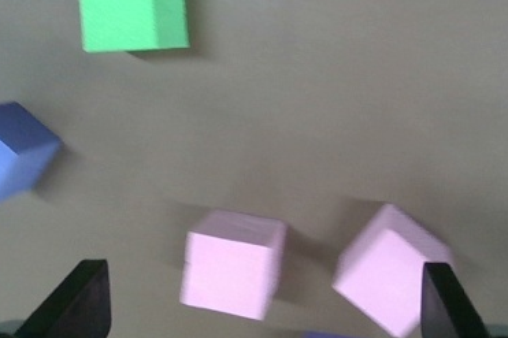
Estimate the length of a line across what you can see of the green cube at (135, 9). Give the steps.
Real size ≈ 8.6 cm
Edges: (80, 12), (186, 7)
Size in pixels = sqrt((186 - 80)^2 + (12 - 7)^2) = 106 px
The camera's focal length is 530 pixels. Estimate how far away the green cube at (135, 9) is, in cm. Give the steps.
Depth = focal length * real size / size in pixels = 530 * 8.6 / 106 = 43.0 cm
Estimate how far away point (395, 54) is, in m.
0.43
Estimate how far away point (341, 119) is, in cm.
44.1
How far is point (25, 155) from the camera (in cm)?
44.3
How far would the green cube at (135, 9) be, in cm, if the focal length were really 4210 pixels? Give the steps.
Depth = focal length * real size / size in pixels = 4210 * 8.6 / 106 = 341.6 cm
